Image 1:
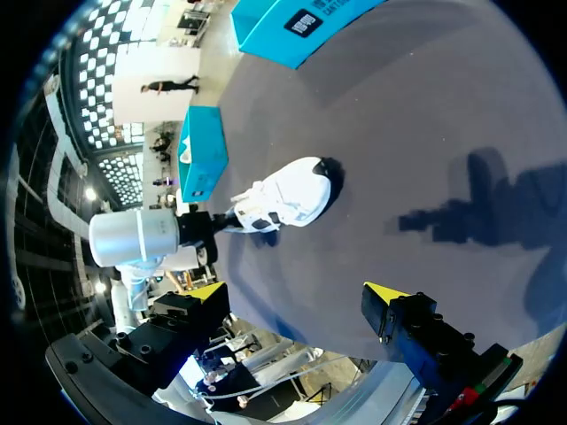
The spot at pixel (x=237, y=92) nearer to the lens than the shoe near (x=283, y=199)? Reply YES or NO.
NO.

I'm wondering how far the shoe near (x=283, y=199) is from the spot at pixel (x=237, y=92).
0.497 m.

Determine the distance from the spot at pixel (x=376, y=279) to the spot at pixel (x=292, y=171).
0.222 m.

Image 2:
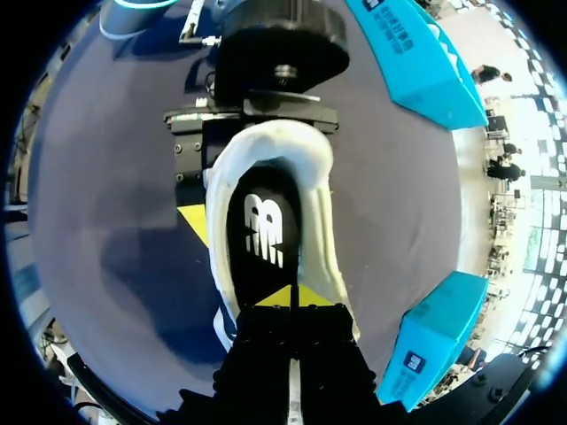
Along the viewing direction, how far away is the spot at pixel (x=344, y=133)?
0.210 m.

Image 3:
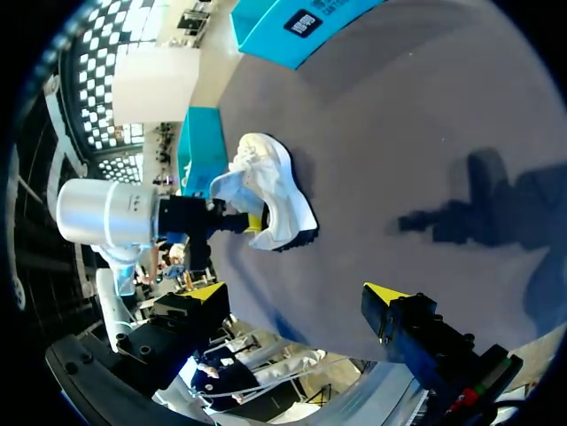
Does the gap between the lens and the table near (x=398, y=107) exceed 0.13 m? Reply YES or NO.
YES.

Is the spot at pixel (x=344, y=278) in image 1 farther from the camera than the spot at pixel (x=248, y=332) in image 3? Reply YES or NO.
NO.

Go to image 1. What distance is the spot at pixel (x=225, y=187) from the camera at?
0.671 m.

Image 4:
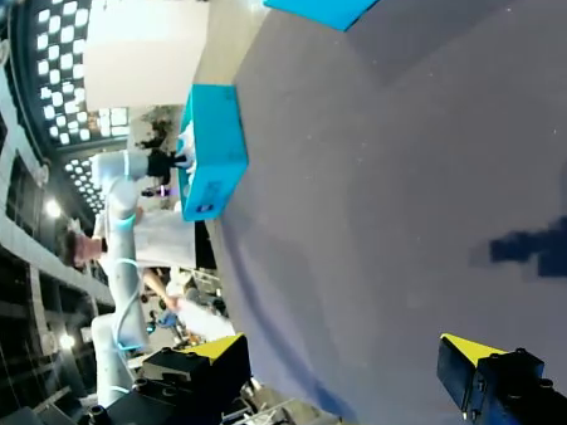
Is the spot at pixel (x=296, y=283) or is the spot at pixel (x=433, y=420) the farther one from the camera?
The spot at pixel (x=296, y=283).

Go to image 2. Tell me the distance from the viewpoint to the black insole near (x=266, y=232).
0.143 m.

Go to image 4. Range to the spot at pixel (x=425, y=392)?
0.259 m.

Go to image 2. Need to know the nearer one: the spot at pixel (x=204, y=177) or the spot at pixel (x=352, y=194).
The spot at pixel (x=204, y=177).

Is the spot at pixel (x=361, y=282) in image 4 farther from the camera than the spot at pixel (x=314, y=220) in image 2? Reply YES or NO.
YES.

